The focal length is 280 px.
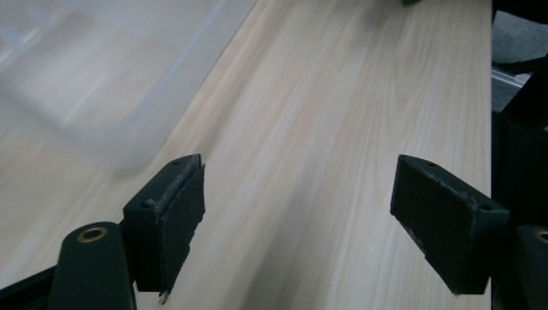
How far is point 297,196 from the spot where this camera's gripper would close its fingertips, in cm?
5.5

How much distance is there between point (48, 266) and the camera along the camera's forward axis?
0.443 feet

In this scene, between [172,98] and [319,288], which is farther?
[172,98]

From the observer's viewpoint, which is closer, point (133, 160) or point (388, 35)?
point (133, 160)

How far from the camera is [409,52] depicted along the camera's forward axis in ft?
0.785

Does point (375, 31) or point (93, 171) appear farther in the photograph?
point (375, 31)

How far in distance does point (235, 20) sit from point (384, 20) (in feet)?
0.448

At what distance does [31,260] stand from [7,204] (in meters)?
0.035

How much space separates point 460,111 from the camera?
0.212 m

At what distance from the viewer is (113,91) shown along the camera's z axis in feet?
0.613

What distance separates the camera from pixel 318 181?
0.564ft

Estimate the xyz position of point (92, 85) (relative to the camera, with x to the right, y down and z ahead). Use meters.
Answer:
(-0.122, -0.047, 0.187)

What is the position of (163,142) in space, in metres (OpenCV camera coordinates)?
(-0.068, -0.008, 0.172)

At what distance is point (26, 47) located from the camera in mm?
195

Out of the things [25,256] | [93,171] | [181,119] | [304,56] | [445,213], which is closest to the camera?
[445,213]

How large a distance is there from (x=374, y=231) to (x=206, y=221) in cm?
9.5

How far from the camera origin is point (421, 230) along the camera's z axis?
3.33 inches

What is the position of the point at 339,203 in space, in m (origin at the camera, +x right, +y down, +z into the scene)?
(0.039, 0.029, 0.166)

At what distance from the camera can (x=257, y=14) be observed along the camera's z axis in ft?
0.794

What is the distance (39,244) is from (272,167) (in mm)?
127

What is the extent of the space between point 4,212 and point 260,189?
0.133m

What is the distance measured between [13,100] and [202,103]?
0.116 metres

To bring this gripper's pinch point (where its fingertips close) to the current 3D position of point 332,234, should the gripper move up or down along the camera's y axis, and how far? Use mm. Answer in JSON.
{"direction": "down", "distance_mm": 37}

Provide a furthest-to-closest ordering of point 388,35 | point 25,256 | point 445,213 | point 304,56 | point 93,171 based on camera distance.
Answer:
1. point 388,35
2. point 304,56
3. point 93,171
4. point 25,256
5. point 445,213

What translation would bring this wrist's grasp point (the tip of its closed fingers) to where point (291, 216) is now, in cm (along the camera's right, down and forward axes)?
(0.0, 2.7, 4.6)

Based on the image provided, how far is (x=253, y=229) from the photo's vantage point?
154 millimetres

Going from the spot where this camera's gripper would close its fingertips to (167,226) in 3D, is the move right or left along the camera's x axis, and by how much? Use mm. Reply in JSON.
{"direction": "left", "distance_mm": 36}
